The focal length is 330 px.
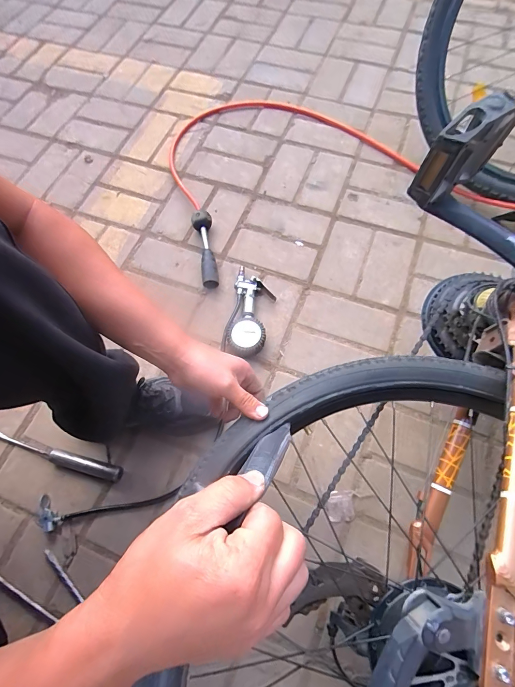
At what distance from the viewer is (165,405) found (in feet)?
1.739

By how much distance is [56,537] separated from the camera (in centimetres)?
51.8

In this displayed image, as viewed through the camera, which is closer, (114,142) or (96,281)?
(96,281)

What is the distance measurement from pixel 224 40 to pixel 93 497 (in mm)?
1378

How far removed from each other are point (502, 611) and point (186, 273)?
0.691 metres

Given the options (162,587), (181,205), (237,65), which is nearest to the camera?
(162,587)

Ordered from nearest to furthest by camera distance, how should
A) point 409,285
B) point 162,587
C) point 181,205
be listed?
1. point 162,587
2. point 409,285
3. point 181,205

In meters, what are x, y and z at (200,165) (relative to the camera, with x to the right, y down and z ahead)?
(-0.146, -0.455, 0.852)

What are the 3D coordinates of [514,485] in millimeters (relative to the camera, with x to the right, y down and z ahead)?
(242, 134, 309)

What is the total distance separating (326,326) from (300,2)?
4.072 ft

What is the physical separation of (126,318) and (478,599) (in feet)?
1.389

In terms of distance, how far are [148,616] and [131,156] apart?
3.239 feet

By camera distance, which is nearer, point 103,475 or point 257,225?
point 103,475

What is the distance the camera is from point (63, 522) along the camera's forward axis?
0.520 meters

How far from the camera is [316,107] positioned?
3.114ft

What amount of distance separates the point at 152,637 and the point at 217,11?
1599mm

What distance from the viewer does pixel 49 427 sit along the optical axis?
590 mm

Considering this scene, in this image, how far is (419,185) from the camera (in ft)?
1.206

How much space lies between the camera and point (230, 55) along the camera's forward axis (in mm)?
1048

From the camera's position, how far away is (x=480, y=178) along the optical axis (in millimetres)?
743

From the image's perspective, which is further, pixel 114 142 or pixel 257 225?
pixel 114 142

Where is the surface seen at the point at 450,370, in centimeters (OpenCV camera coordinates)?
(22.9, 3.2, 39.4)

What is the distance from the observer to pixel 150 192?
0.818m
